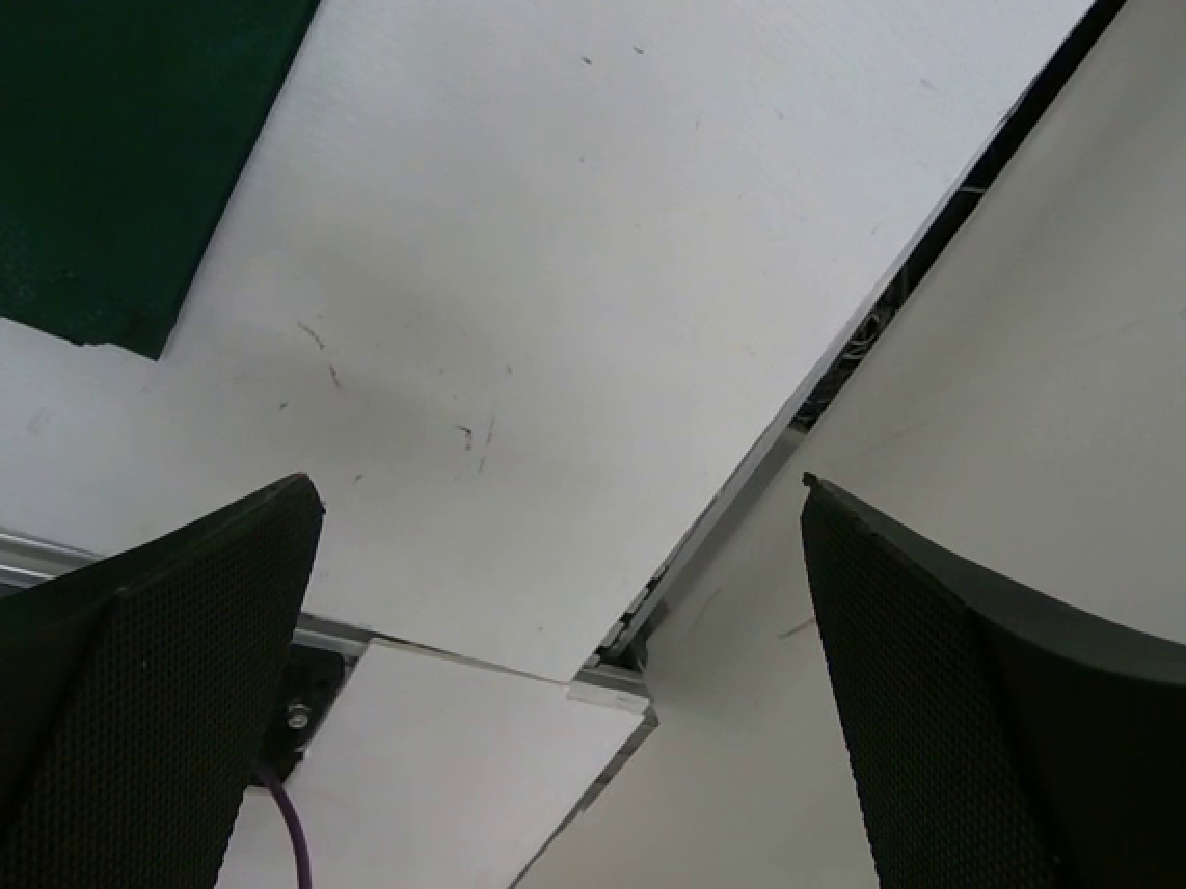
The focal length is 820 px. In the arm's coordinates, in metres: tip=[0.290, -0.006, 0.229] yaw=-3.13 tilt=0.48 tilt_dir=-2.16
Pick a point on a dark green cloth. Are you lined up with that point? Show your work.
Dark green cloth: pixel (119, 32)
Spot straight below the gripper: (428, 194)
Error right in the image ~ -0.098 m
Error up in the image ~ 0.064 m
Image right, in the arm's axes = (cos(yaw), sin(yaw)) = (cos(-3.13), sin(-3.13)) = (-1.000, -0.012)
Image up, in the arm's axes = (-sin(yaw), cos(yaw)) = (0.012, -1.000)
Move = error right * image right + error up * image up = -0.098 * (-1.000, -0.012) + 0.064 * (0.012, -1.000) = (0.099, -0.063) m
Target = tip + move = (0.290, -0.006) + (0.099, -0.063) = (0.389, -0.069) m
Distance to move = sqrt(0.099**2 + (-0.063)**2) = 0.117 m
Lined up (within 0.02 m)? 0.117 >= 0.02, so no
